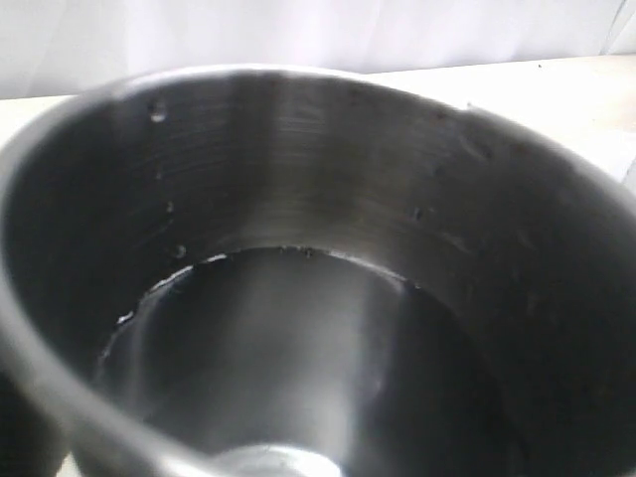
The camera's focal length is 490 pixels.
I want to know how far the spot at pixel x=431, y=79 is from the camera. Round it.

0.57 m

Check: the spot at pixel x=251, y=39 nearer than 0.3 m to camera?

no

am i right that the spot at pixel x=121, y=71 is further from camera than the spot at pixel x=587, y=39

no

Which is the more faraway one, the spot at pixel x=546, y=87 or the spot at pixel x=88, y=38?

the spot at pixel x=546, y=87

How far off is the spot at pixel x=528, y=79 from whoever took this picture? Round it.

0.62 m

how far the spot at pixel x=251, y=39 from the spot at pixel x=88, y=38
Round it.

0.14 m

